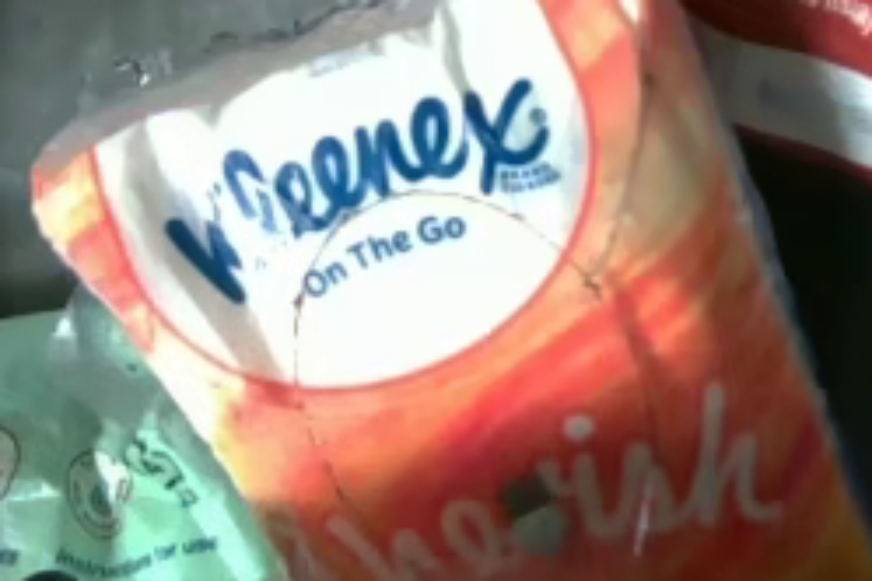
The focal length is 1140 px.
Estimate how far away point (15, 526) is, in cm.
13.3
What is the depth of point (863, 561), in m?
0.096
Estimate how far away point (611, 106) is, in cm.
8.2
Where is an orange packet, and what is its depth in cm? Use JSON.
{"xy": [400, 229], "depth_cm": 8.4}
